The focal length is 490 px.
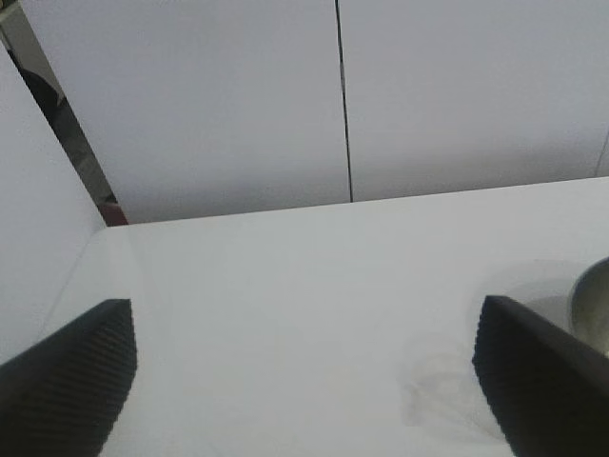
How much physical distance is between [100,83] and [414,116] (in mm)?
452

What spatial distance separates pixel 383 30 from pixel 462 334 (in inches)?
15.70

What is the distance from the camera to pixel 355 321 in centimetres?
57.9

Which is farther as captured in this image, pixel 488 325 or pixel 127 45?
pixel 127 45

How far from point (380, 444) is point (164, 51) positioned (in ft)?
1.772

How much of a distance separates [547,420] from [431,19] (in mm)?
639

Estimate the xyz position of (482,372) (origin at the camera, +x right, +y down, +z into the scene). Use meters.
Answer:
(0.042, 0.038, 0.120)

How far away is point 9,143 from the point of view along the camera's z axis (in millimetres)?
602

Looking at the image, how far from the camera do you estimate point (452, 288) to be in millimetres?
601

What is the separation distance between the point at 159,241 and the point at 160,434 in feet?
0.973

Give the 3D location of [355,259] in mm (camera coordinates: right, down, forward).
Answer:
(60, 58, 653)

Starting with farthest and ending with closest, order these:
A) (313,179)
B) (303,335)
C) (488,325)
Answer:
1. (313,179)
2. (303,335)
3. (488,325)

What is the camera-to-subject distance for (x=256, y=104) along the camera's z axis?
28.15 inches

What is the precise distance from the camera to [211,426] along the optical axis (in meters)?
0.499

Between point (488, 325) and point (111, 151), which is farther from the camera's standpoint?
point (111, 151)

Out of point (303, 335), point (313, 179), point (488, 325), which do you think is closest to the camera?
point (488, 325)

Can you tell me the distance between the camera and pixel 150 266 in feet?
2.246

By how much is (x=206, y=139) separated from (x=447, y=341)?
0.450 metres

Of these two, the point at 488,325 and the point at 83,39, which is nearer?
the point at 488,325

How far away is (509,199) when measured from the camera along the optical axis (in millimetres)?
717

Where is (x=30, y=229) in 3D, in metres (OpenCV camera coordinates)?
(-0.352, 0.018, 0.624)

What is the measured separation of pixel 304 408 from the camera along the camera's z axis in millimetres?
503

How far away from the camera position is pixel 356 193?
840mm
